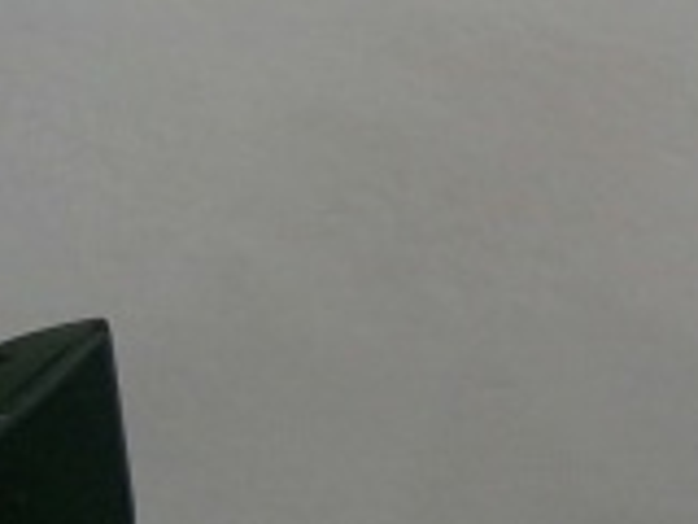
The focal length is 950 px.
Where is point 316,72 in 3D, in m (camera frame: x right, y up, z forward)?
(-0.005, 0.036, 0.188)

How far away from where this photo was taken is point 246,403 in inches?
6.20

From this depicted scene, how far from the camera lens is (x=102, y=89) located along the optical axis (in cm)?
19.2

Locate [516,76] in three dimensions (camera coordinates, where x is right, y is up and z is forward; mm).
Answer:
(33, 36, 182)

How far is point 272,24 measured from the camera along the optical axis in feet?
0.639

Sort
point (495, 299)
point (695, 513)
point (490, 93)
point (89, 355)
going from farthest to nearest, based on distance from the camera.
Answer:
point (490, 93) → point (495, 299) → point (695, 513) → point (89, 355)

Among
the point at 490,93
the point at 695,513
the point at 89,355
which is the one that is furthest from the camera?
the point at 490,93

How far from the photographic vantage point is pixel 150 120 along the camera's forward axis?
0.187 m

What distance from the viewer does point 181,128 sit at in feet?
0.608

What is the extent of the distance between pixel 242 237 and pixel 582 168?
0.204 ft

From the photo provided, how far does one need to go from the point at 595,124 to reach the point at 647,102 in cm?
1.2

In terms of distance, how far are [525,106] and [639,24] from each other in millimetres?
31

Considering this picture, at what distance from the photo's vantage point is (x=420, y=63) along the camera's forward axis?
186 mm

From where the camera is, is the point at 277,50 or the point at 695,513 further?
the point at 277,50

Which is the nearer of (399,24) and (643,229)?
(643,229)

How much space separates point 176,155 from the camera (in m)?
0.183

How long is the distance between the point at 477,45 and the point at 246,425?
0.086 metres

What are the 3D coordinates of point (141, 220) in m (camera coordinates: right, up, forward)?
(-0.036, 0.007, 0.177)

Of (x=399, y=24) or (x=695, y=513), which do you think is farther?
(x=399, y=24)

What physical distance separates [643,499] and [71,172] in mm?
117

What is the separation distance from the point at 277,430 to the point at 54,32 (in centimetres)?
9.6

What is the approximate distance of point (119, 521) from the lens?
0.304 feet

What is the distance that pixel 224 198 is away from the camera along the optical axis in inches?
6.96
